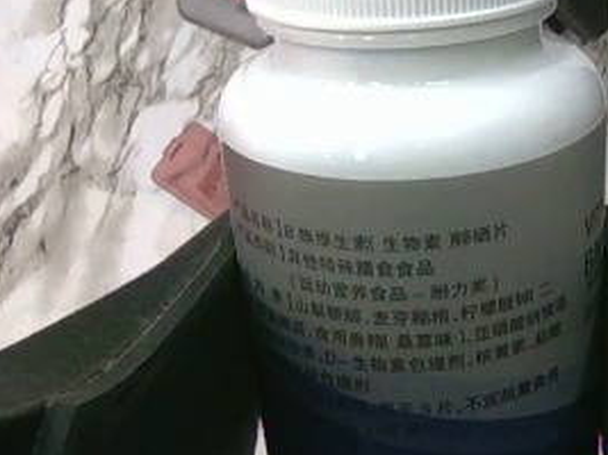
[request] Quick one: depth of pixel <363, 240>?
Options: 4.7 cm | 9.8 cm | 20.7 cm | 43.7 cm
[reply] 9.8 cm
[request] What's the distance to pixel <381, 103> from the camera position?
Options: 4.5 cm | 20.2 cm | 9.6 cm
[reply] 9.6 cm
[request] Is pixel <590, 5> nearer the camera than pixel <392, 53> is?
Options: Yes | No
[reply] No
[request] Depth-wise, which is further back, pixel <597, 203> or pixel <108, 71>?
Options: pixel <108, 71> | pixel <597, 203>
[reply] pixel <108, 71>
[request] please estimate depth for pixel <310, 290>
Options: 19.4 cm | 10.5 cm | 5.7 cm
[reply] 10.5 cm
